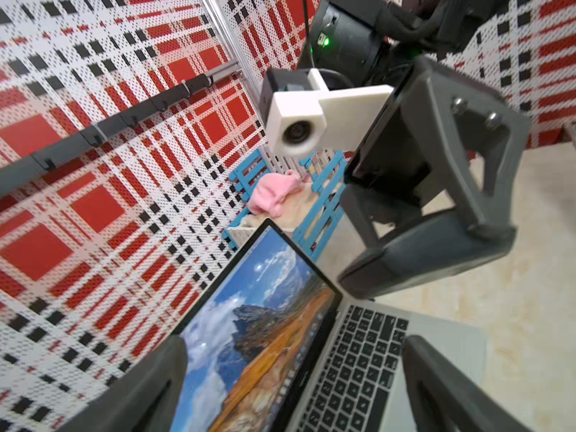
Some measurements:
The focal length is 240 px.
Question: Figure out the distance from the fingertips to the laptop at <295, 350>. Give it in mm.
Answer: 326 millimeters

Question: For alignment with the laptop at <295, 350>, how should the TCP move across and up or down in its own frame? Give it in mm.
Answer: 8 millimeters to the right and 266 millimeters down

